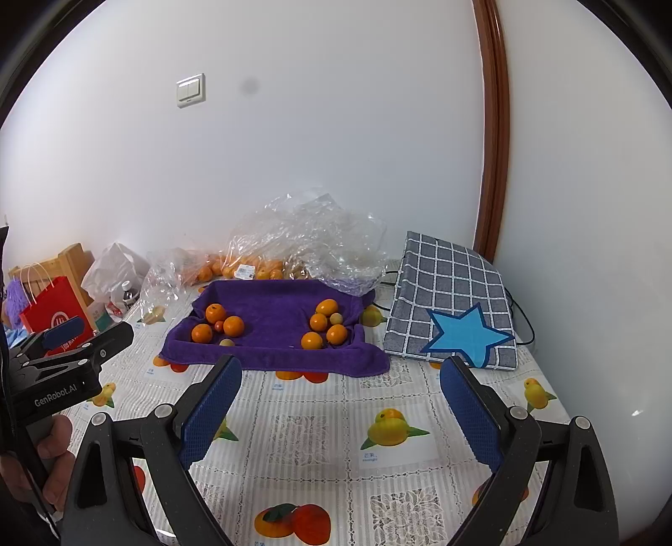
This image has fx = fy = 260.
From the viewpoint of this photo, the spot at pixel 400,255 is 72.4 cm away.
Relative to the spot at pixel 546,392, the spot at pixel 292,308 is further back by 21.4 cm.
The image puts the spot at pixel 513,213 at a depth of 54.1 cm.
